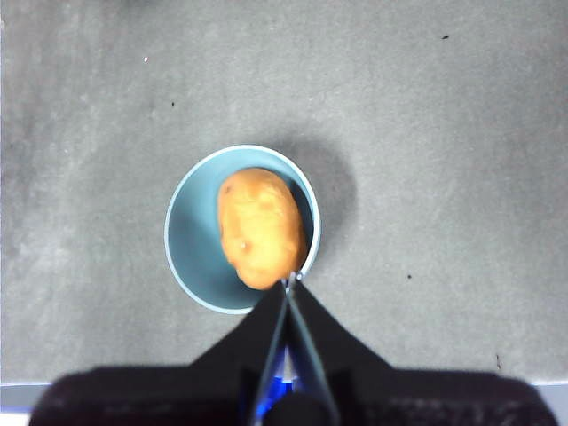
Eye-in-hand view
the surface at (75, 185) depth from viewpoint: 40.7 cm
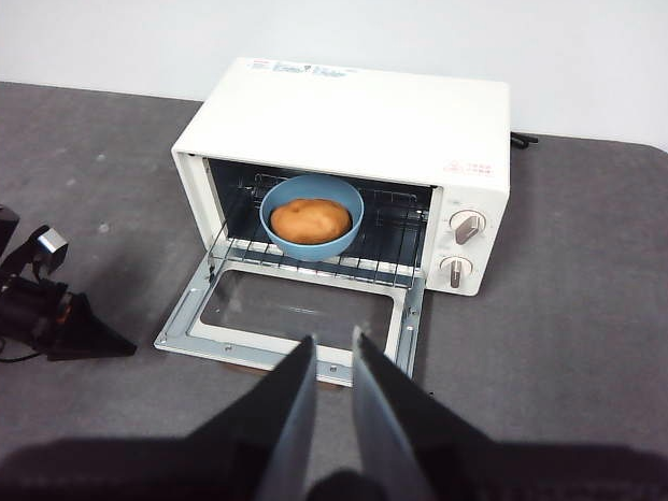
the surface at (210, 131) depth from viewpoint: 54.2 cm
